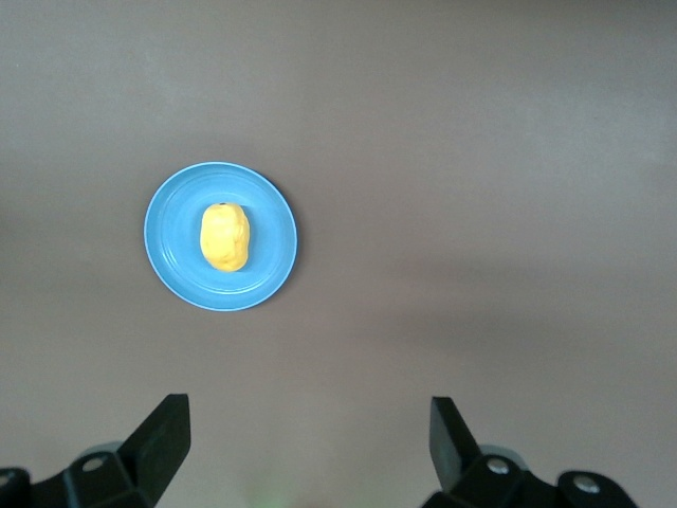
Would taping a card over the left half of the image leave the yellow potato mostly uncovered?
A) no B) yes
=> A
Cutting the print down the middle and keeping only the right piece, would you still have most of the yellow potato?
A) no B) yes
=> A
